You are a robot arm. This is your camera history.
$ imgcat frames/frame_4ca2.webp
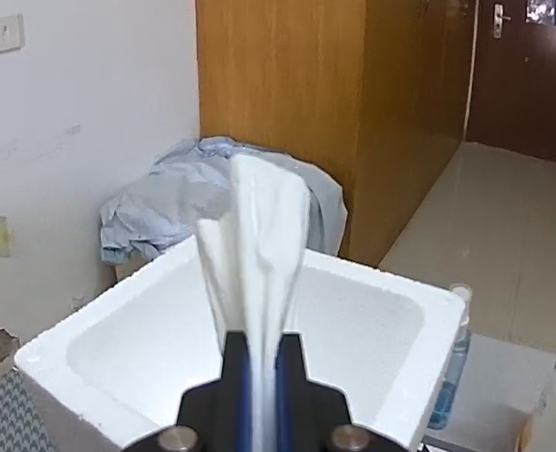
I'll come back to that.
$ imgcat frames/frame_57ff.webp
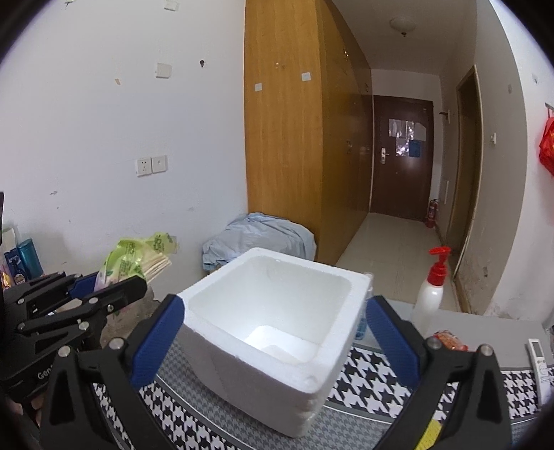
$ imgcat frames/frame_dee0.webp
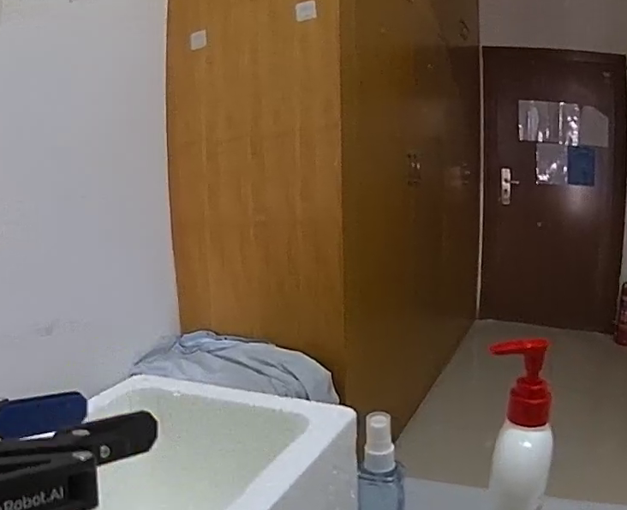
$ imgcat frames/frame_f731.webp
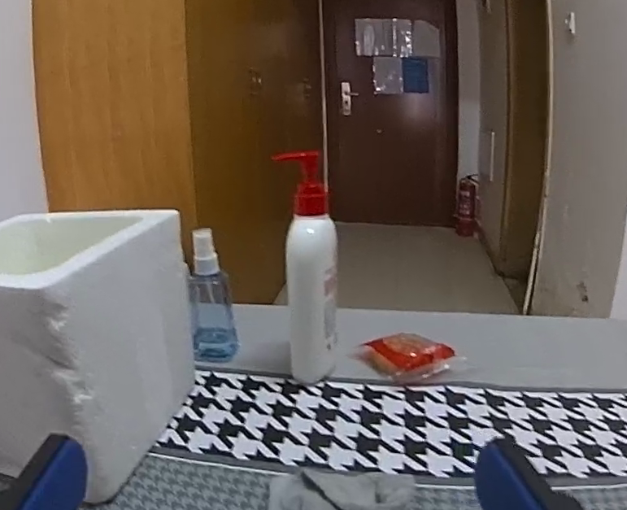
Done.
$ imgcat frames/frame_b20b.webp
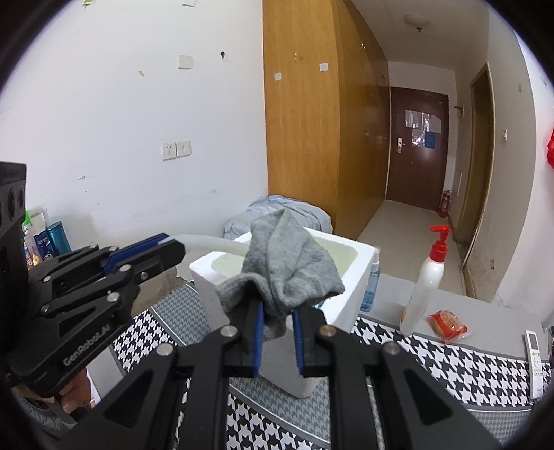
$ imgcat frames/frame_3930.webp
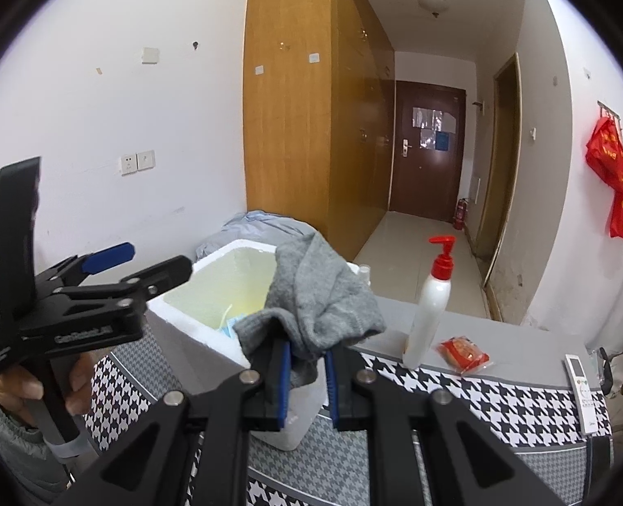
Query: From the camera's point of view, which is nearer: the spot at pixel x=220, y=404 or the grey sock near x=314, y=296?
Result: The spot at pixel x=220, y=404.
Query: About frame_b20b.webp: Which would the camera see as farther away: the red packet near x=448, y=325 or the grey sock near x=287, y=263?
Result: The red packet.
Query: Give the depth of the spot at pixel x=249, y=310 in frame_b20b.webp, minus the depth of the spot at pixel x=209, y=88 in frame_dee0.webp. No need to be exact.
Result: -1446 mm.
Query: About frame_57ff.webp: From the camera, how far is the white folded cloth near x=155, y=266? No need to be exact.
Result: 162 mm.
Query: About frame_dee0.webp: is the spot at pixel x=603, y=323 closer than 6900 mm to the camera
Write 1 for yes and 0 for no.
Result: 1
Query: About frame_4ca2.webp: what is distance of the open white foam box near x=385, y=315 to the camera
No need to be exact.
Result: 270 mm.
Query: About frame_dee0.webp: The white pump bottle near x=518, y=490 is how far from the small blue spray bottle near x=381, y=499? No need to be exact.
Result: 114 mm.
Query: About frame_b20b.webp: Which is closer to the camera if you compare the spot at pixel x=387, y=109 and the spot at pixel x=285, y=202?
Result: The spot at pixel x=285, y=202.
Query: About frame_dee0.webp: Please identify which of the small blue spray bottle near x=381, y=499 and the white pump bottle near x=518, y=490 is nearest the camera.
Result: The white pump bottle.
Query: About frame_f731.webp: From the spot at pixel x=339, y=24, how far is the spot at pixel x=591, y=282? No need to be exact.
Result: 2953 mm.
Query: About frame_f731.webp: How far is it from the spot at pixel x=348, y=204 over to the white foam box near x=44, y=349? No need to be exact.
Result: 3823 mm.
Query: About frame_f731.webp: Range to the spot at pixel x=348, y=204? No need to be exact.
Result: 4016 mm.
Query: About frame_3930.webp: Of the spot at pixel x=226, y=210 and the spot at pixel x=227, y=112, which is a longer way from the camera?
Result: The spot at pixel x=226, y=210.
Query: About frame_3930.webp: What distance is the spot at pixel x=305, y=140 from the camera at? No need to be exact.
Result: 1307 mm.
